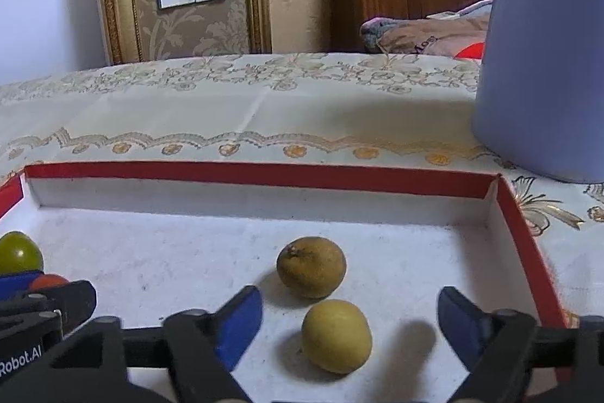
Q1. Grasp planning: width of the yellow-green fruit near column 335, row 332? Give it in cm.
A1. 2.7cm.

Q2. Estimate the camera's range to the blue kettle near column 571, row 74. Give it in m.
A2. 0.247m.

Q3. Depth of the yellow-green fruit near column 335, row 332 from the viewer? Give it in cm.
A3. 14.4cm.

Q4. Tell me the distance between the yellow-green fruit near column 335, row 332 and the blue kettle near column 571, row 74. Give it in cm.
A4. 23.5cm.

